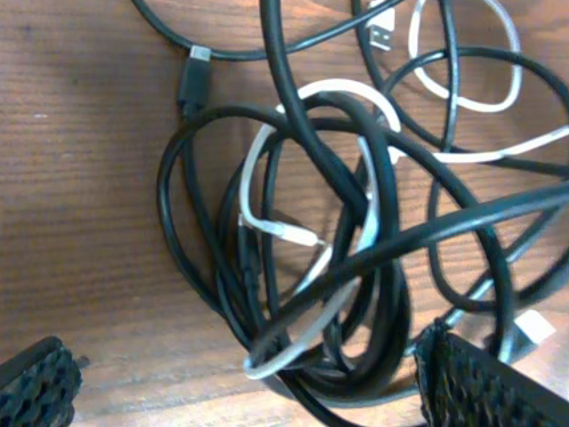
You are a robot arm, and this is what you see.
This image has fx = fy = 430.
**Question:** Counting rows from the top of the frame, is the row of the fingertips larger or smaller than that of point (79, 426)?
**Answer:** The row number is smaller for the fingertips.

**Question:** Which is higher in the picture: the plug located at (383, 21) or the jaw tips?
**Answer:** In the picture, the plug located at (383, 21) appears higher than the jaw tips.

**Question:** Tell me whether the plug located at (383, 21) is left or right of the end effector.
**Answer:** The plug located at (383, 21)? right.

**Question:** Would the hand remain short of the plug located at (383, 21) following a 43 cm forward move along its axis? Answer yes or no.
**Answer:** no

